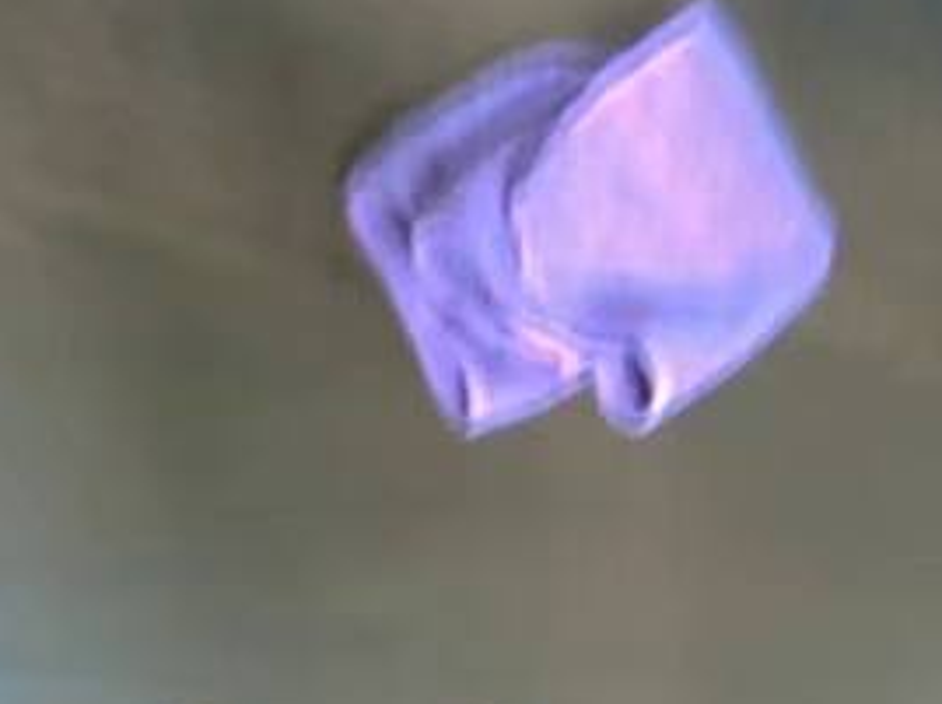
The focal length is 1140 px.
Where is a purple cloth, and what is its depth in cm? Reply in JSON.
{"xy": [586, 211], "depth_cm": 38.0}
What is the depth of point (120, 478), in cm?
34.4
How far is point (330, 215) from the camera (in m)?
0.381
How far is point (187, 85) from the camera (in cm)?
37.3
